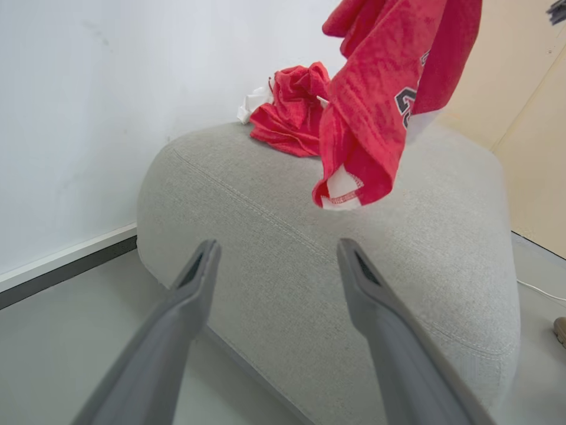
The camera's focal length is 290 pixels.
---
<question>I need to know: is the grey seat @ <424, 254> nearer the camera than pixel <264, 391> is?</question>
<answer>yes</answer>
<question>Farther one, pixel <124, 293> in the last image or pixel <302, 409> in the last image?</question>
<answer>pixel <124, 293> in the last image</answer>
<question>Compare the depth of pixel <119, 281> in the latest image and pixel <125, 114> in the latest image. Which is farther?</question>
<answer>pixel <119, 281> in the latest image</answer>
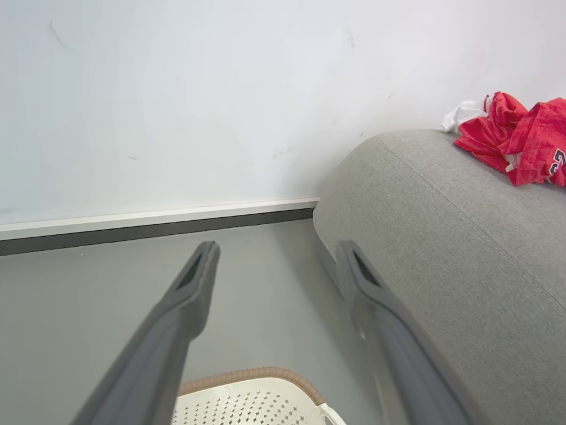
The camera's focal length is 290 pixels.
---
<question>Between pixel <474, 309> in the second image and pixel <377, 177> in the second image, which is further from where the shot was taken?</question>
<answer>pixel <377, 177> in the second image</answer>
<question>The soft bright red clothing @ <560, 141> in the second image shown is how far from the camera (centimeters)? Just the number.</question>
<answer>39.2</answer>
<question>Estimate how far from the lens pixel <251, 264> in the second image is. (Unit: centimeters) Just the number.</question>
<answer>64.6</answer>
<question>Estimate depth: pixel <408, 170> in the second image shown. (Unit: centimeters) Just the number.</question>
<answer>45.3</answer>
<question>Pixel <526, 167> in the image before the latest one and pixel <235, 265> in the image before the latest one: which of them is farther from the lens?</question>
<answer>pixel <526, 167> in the image before the latest one</answer>
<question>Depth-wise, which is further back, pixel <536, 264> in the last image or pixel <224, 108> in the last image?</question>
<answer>pixel <224, 108> in the last image</answer>
